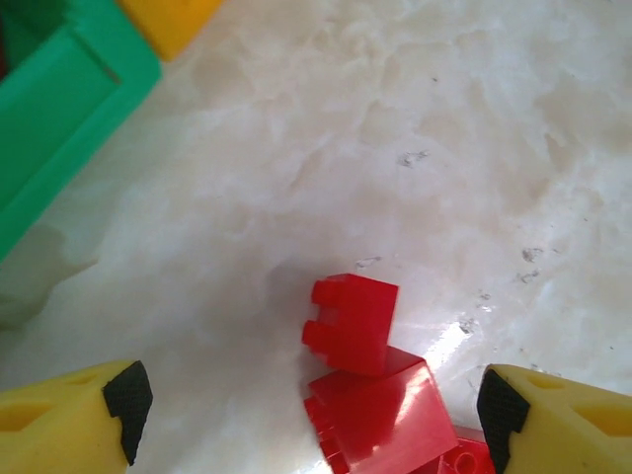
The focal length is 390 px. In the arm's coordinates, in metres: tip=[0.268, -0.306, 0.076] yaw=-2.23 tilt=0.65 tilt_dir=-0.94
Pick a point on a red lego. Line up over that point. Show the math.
Red lego: at (350, 331)
Spot straight below the gripper: (279, 352)
Gap right in the picture ≈ 0.020 m
Gap up in the picture ≈ 0.010 m
Picture right, in the arm's axes = (cos(yaw), sin(yaw)) = (cos(-2.23), sin(-2.23)) = (-0.612, -0.790)
Picture up, in the arm's axes = (-sin(yaw), cos(yaw)) = (0.790, -0.612)
Move = gap right * picture right + gap up * picture up = 0.020 * (-0.612, -0.790) + 0.010 * (0.790, -0.612) = (-0.004, -0.022) m
Goal = tip + move = (0.268, -0.306) + (-0.004, -0.022) = (0.264, -0.328) m
Distance to move = sqrt((-0.004)^2 + (-0.022)^2) = 0.022 m
Lined up already (within 0.02 m)? 0.022 >= 0.02, so no
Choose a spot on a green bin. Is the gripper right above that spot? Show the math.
Green bin: at (82, 68)
Spot straight below the gripper: (279, 352)
Gap right in the picture ≈ -0.065 m
Gap up in the picture ≈ 0.085 m
Picture right, in the arm's axes = (cos(yaw), sin(yaw)) = (cos(-2.23), sin(-2.23)) = (-0.612, -0.790)
Picture up, in the arm's axes = (-sin(yaw), cos(yaw)) = (0.790, -0.612)
Move = gap right * picture right + gap up * picture up = -0.065 * (-0.612, -0.790) + 0.085 * (0.790, -0.612) = (0.107, -0.001) m
Goal = tip + move = (0.268, -0.306) + (0.107, -0.001) = (0.375, -0.307) m
Distance to move = sqrt(0.107^2 + (-0.001)^2) = 0.107 m
Lined up (within 0.02 m)? 0.107 >= 0.02, so no
